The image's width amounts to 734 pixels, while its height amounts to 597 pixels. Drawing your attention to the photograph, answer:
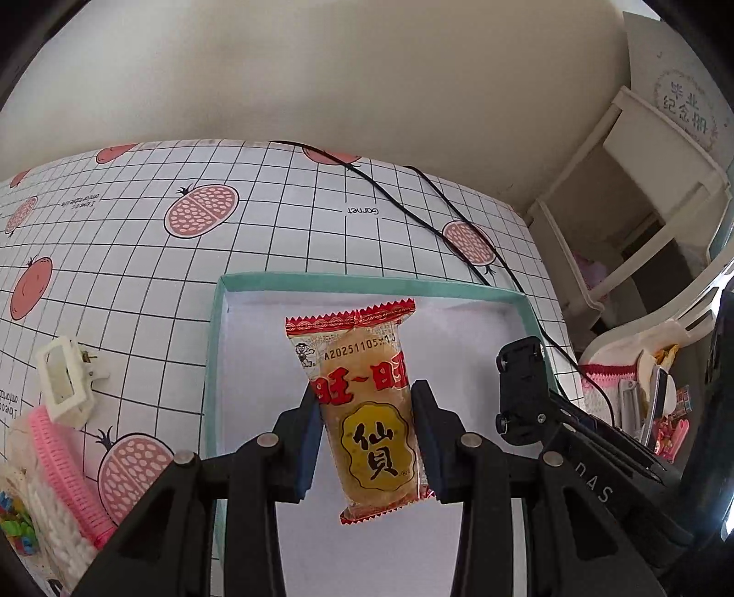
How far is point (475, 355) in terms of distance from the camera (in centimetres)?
20.2

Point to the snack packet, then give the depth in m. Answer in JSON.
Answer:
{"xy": [367, 413], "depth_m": 0.098}

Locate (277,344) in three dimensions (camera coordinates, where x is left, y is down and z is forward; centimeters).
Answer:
(5.3, 1.7, 16.3)

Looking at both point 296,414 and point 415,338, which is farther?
point 415,338

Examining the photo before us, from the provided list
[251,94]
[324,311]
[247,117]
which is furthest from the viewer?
[247,117]

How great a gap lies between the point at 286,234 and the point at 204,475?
184 mm

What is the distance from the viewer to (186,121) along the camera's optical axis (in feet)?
0.881

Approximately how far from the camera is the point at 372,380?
0.328ft

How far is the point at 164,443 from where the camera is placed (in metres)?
0.119

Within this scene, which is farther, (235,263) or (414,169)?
(414,169)

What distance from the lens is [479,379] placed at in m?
0.194

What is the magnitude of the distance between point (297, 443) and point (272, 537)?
33 millimetres

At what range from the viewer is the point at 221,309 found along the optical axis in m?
0.144

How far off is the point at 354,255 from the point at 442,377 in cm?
11.3

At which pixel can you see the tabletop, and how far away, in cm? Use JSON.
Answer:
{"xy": [285, 230], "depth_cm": 21.2}

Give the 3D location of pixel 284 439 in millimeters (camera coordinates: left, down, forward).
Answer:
(25, 37, 78)

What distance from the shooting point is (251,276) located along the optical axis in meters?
0.152

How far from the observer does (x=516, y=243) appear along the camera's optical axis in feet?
0.994

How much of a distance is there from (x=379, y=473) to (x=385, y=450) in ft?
0.034
